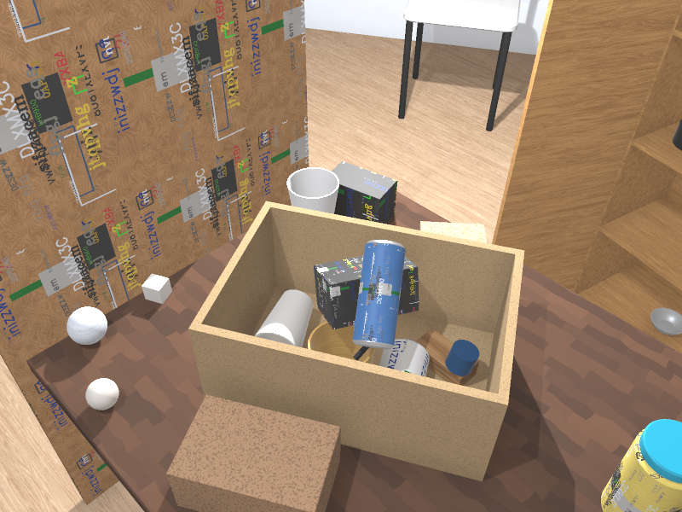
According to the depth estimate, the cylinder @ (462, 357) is 0.85 meters from the camera.
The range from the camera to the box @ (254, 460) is 0.73 meters.
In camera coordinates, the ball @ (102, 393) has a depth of 0.84 meters.
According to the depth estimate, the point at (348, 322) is 0.84 meters from the camera.
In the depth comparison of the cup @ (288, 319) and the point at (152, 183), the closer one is the cup @ (288, 319).
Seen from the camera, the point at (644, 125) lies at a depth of 1.55 meters.
